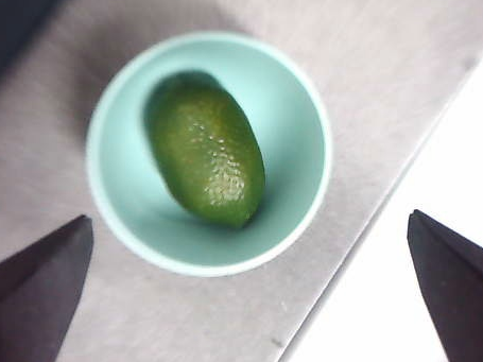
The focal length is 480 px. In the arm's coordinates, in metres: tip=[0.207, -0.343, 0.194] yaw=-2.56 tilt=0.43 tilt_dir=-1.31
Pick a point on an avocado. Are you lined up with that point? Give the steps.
Avocado: pixel (206, 156)
Where the gripper would land: (219, 179)
Gap right in the image ≈ -0.006 m
Gap up in the image ≈ 0.012 m
Image right, in the arm's axes = (cos(yaw), sin(yaw)) = (cos(-2.56), sin(-2.56)) = (-0.836, -0.549)
Image up, in the arm's axes = (-sin(yaw), cos(yaw)) = (0.549, -0.836)
Move = gap right × image right + gap up × image up = -0.006 × (-0.836, -0.549) + 0.012 × (0.549, -0.836) = (0.012, -0.007) m
New position = tip + move = (0.207, -0.343) + (0.012, -0.007) = (0.219, -0.350) m
Length of the move = √(0.012² + (-0.007)²) = 0.014 m
Lined up (within 0.02 m)? 0.014 < 0.02, so yes
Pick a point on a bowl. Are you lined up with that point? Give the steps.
Bowl: pixel (281, 103)
Where the gripper would land: (219, 179)
Gap right in the image ≈ 0.036 m
Gap up in the image ≈ 0.040 m
Image right, in the arm's axes = (cos(yaw), sin(yaw)) = (cos(-2.56), sin(-2.56)) = (-0.836, -0.549)
Image up, in the arm's axes = (-sin(yaw), cos(yaw)) = (0.549, -0.836)
Move = gap right × image right + gap up × image up = 0.036 × (-0.836, -0.549) + 0.040 × (0.549, -0.836) = (-0.008, -0.053) m
New position = tip + move = (0.207, -0.343) + (-0.008, -0.053) = (0.199, -0.396) m
Length of the move = √((-0.008)² + (-0.053)²) = 0.054 m
Lined up (within 0.02 m)? 0.054 ≥ 0.02, so no
